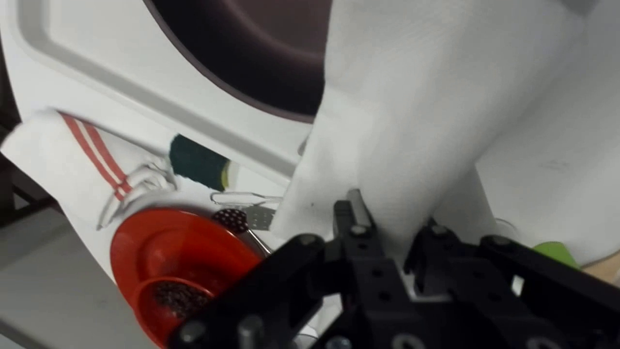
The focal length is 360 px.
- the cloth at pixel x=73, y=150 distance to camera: 0.416 m
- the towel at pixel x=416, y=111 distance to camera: 0.127 m
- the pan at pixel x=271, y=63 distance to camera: 0.314 m
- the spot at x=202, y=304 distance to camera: 0.490 m
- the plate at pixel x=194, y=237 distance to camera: 0.463 m
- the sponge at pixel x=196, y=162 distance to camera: 0.396 m
